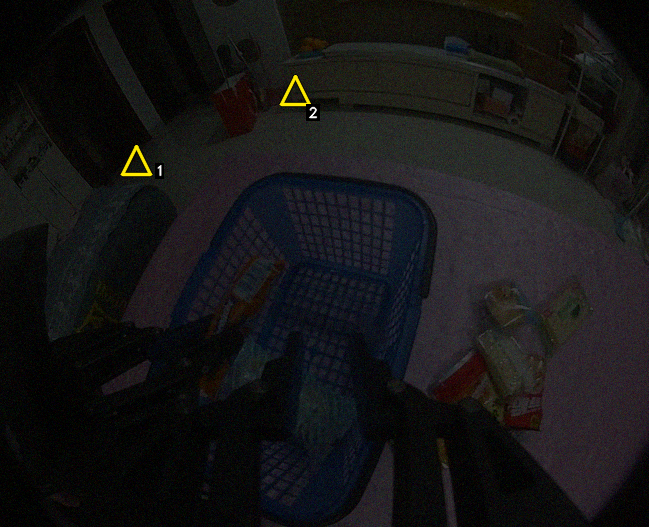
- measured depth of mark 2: 128.3 centimeters
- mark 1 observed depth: 178.9 centimeters
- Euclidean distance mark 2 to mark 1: 180.6 centimeters
